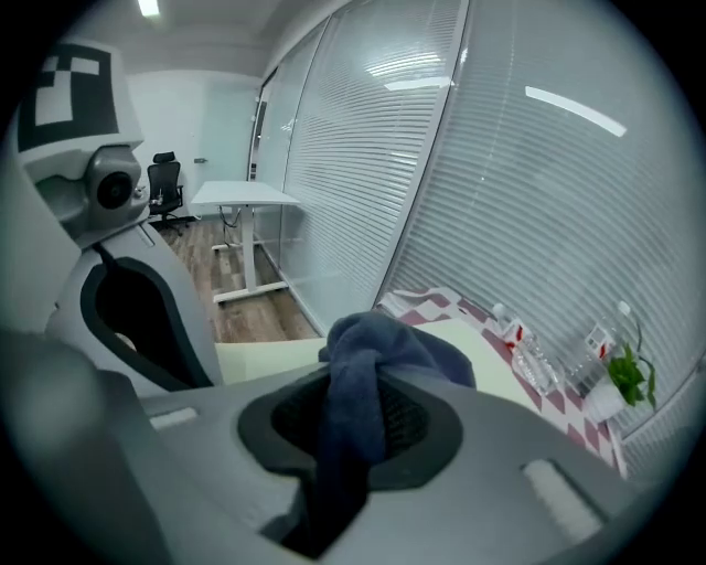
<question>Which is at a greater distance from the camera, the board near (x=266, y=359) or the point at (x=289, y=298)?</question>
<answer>the point at (x=289, y=298)</answer>
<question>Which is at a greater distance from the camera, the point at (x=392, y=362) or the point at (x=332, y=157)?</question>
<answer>the point at (x=332, y=157)</answer>
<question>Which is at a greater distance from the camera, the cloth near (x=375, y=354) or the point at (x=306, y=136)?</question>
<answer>the point at (x=306, y=136)</answer>
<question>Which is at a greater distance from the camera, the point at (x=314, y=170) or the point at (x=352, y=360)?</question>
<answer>the point at (x=314, y=170)</answer>
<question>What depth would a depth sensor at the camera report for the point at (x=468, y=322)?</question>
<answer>approximately 31.1 centimetres</answer>
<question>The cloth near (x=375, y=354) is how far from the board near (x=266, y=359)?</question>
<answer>approximately 7.4 centimetres</answer>
